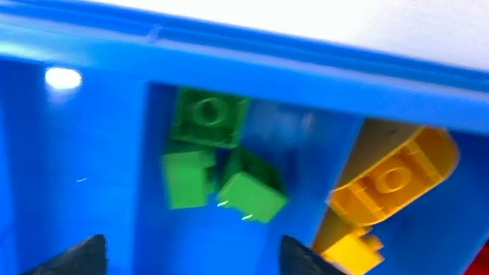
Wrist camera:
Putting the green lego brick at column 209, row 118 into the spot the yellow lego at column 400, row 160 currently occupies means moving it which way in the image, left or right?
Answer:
Right
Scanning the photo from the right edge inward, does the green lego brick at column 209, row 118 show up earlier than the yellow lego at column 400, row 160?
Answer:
No
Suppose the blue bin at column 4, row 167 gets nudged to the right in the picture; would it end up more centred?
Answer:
Yes
